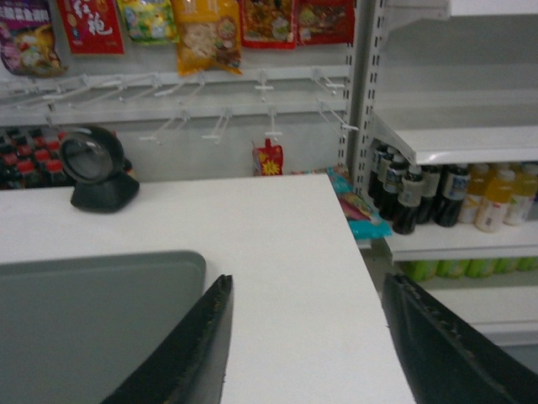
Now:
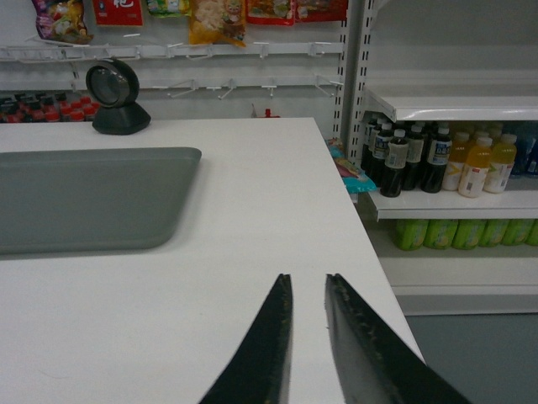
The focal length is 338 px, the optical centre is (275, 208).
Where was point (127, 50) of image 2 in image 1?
[108, 81]
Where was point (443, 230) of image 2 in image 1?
[456, 261]
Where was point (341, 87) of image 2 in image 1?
[347, 111]
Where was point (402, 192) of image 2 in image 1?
[416, 227]
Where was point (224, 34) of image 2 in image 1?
[217, 62]
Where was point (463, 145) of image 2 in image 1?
[482, 176]
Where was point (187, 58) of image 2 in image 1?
[176, 86]
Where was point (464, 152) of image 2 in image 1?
[483, 185]
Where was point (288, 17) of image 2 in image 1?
[289, 40]
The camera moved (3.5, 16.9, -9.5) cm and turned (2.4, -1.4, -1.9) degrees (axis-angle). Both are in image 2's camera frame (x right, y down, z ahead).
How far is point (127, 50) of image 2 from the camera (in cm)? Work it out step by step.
Same point in image 1: (108, 81)
Lens distortion: small
Corrected for the turn = (108, 81) rotated by (-2.4, 1.4, 1.9) degrees = (124, 93)
Disparity in y = 93 - 50 = 43 px
Pixels from centre = 93 - 208 = -115 px
Depth = (focal length * move down - pixels from centre * move ahead) / disparity = (338 * 16.9 - (-115) * (-9.5)) / 43 = (5712.2 - 1092.5) / 43 = 4619.7 / 43 = 107.4 cm
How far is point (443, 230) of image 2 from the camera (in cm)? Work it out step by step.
Same point in image 1: (456, 261)
Lens distortion: small
Corrected for the turn = (456, 261) rotated by (-2.4, 1.4, 1.9) degrees = (466, 283)
Disparity in y = 283 - 230 = 53 px
Pixels from centre = 283 - 208 = 75 px
Depth = (focal length * move down - pixels from centre * move ahead) / disparity = (338 * 16.9 - 75 * (-9.5)) / 53 = (5712.2 - (-712.5)) / 53 = 6424.7 / 53 = 121.2 cm
